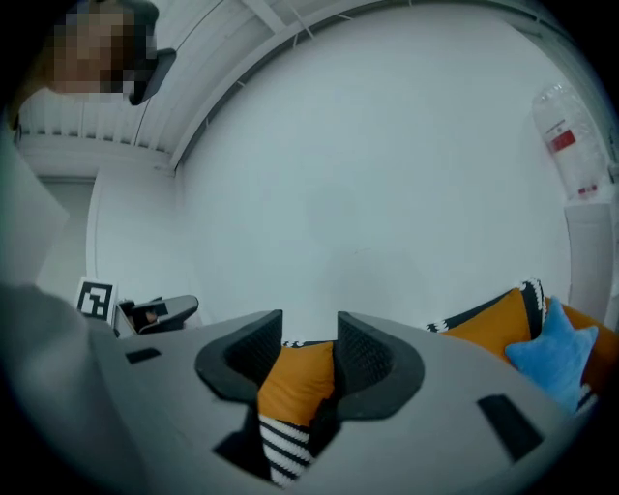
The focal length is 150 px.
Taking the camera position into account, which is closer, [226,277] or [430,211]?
[430,211]

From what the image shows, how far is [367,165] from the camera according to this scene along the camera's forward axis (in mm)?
530

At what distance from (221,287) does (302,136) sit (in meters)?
1.152

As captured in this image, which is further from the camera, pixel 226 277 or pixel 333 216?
pixel 226 277

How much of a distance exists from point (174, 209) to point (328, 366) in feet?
6.557

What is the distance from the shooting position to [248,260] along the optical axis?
85.3cm

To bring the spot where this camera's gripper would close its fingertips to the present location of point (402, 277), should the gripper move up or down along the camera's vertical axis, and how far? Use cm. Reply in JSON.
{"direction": "down", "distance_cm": 8.1}

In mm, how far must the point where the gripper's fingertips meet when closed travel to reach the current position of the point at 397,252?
523

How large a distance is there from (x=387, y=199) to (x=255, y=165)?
74.9cm

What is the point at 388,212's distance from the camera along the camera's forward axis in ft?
1.668

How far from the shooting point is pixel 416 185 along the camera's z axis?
1.485 ft

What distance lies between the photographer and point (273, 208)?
75.0 cm

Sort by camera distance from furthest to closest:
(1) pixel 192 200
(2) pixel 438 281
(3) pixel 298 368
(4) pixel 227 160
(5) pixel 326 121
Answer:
1. (1) pixel 192 200
2. (4) pixel 227 160
3. (5) pixel 326 121
4. (3) pixel 298 368
5. (2) pixel 438 281

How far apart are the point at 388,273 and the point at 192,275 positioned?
1.660m

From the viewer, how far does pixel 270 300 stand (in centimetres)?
78.9

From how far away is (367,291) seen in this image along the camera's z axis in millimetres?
556

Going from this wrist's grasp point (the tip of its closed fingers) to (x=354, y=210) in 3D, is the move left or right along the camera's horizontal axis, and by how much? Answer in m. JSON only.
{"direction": "right", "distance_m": 0.196}

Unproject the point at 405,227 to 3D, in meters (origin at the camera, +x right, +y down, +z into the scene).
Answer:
(0.365, -0.057, 0.482)

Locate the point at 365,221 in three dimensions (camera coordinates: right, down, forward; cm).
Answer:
(22.7, -8.3, 55.0)

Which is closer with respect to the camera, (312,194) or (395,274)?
(395,274)

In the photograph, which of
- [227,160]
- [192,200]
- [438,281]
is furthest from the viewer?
[192,200]

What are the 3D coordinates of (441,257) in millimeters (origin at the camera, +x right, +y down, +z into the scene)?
(492, 54, 424)

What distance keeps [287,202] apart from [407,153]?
0.573m

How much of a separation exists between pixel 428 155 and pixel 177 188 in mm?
2244

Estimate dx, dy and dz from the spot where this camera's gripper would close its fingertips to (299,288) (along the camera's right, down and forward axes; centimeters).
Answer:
(-3.4, 17.2, 59.2)

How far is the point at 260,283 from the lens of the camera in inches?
32.12

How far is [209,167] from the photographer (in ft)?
3.477
